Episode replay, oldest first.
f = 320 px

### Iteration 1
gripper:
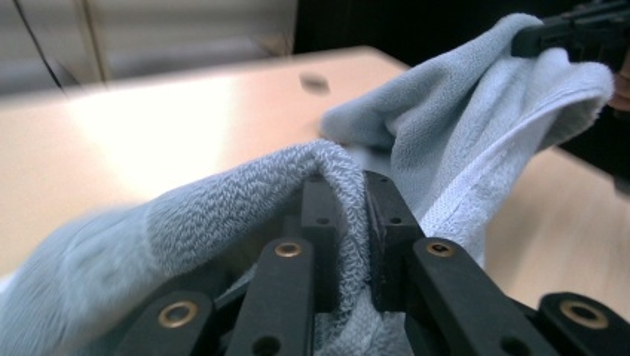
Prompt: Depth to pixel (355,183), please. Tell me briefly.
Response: The distance from the camera to pixel (355,183) is 9.9 cm.

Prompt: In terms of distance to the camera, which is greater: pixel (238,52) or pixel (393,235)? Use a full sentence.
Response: Of the pair pixel (238,52) and pixel (393,235), the one farther out is pixel (238,52).


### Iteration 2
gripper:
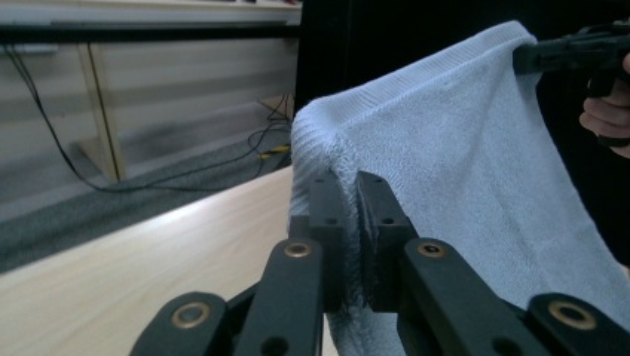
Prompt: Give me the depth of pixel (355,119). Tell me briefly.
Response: The camera is separated from pixel (355,119) by 14.6 cm.

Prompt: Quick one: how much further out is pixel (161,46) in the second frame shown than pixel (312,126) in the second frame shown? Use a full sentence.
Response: Pixel (161,46) in the second frame shown sits deeper in the scene than pixel (312,126) in the second frame shown, by 119.4 cm.

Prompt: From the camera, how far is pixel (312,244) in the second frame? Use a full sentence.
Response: The camera is separated from pixel (312,244) in the second frame by 7.4 cm.

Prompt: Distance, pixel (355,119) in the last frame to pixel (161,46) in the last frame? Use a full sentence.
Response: Taking depth into account, pixel (355,119) in the last frame and pixel (161,46) in the last frame are 144.1 cm apart.

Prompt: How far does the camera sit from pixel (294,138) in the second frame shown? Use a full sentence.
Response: Pixel (294,138) in the second frame shown appears at a camera distance of 13.1 cm.

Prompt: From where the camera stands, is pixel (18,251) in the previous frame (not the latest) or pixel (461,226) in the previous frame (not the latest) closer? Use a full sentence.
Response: Between pixel (18,251) in the previous frame (not the latest) and pixel (461,226) in the previous frame (not the latest), the lens is nearest to pixel (461,226) in the previous frame (not the latest).

